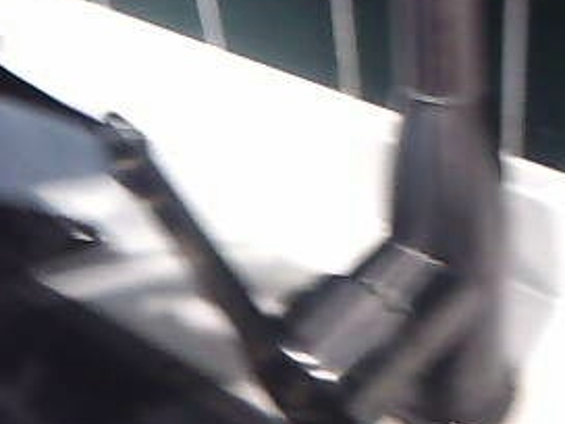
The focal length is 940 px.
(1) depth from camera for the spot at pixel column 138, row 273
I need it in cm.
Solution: About 42 centimetres
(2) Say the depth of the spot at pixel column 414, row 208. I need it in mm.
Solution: About 282 millimetres
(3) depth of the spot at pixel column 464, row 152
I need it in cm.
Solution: About 27 centimetres
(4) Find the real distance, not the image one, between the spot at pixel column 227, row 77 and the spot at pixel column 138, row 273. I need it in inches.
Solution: About 4 inches
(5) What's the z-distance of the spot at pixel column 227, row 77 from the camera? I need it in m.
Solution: About 0.42 metres
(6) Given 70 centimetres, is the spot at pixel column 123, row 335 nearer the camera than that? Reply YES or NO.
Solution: YES
